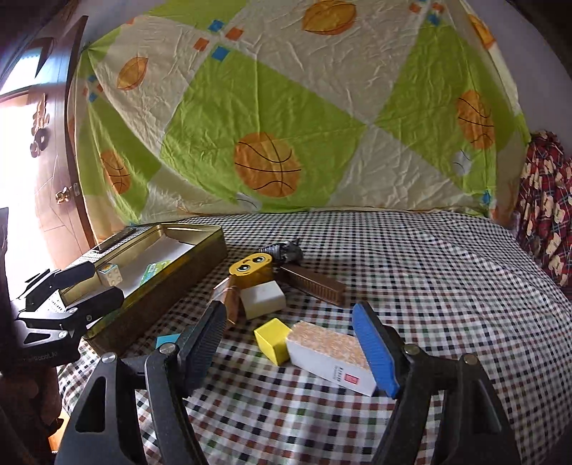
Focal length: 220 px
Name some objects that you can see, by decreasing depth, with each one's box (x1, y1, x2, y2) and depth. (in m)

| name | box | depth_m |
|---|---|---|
| yellow tin with eyes | [229, 253, 274, 289] | 0.270 |
| small brown box | [278, 264, 346, 307] | 0.241 |
| white block | [241, 281, 286, 319] | 0.234 |
| small brown box | [61, 223, 227, 356] | 0.211 |
| yellow cube | [254, 318, 291, 366] | 0.173 |
| blue block | [156, 333, 180, 349] | 0.166 |
| white rectangular box | [286, 322, 376, 396] | 0.133 |

